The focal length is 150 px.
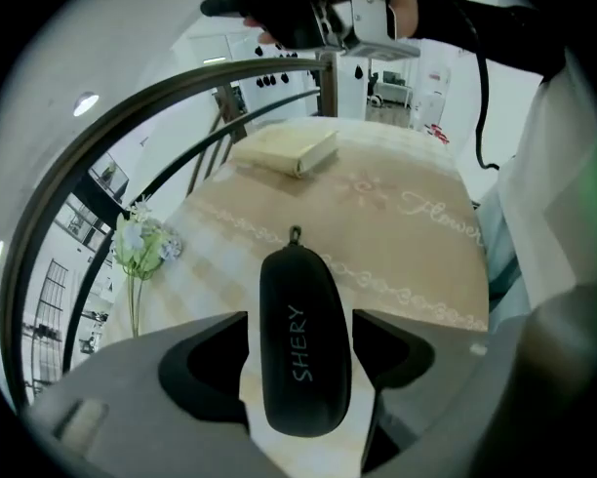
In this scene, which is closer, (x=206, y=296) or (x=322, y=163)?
(x=206, y=296)

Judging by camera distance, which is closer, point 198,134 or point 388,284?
point 388,284

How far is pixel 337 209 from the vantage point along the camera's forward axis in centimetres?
21.0

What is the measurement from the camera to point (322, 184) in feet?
0.805

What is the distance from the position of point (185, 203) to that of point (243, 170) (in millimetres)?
155

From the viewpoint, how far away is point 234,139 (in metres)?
1.791

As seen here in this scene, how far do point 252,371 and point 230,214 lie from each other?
8.95 inches

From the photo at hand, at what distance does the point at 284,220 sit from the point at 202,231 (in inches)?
5.77

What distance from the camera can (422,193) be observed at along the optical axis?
0.673ft

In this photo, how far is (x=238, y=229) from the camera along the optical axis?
21.6cm

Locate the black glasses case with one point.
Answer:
(306, 352)

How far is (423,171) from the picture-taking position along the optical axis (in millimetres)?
238

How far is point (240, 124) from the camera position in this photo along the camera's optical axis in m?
0.463

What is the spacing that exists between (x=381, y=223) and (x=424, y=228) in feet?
0.218

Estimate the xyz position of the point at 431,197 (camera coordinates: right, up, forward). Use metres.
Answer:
(0.231, 0.073, 0.198)

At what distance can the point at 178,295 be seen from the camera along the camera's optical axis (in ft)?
0.557

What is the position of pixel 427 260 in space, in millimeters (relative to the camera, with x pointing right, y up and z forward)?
(161, -27, 147)

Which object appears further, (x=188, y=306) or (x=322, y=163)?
(x=322, y=163)
